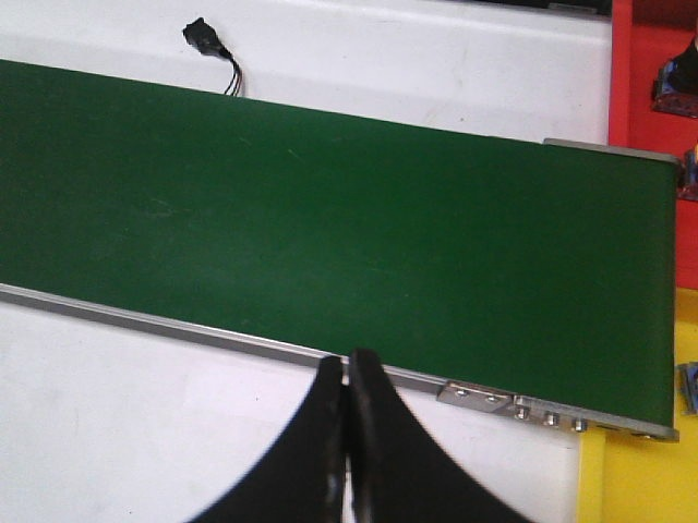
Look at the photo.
| the yellow tray seen at (636, 479) distance (gripper tips) | 28.0 cm |
